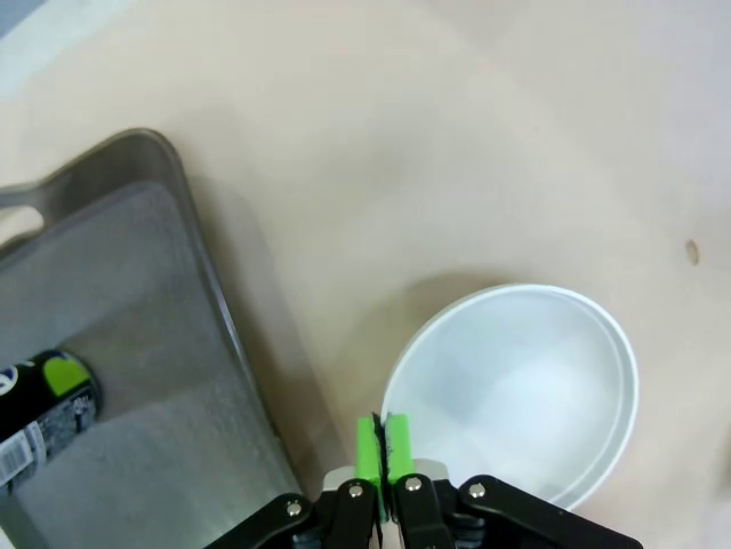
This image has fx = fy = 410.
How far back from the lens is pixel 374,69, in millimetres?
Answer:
170
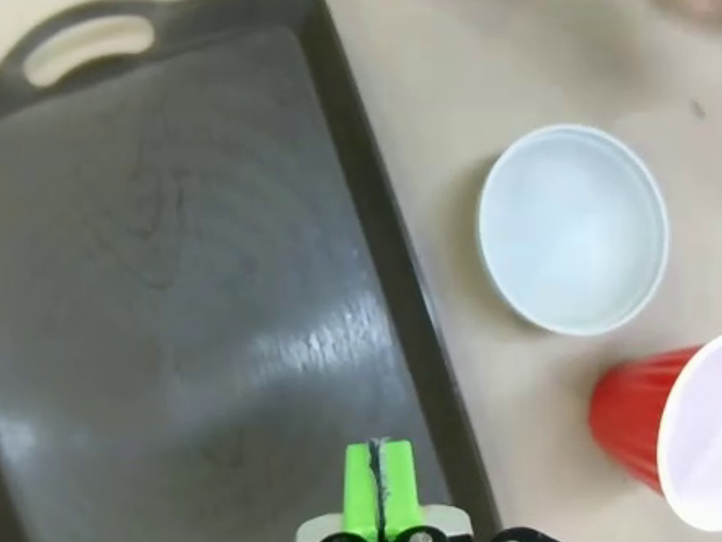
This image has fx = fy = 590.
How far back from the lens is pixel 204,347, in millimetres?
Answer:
296
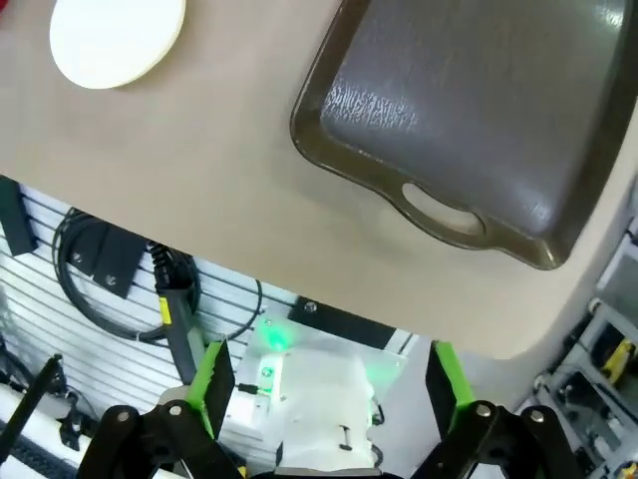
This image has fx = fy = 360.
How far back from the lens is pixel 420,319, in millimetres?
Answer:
347
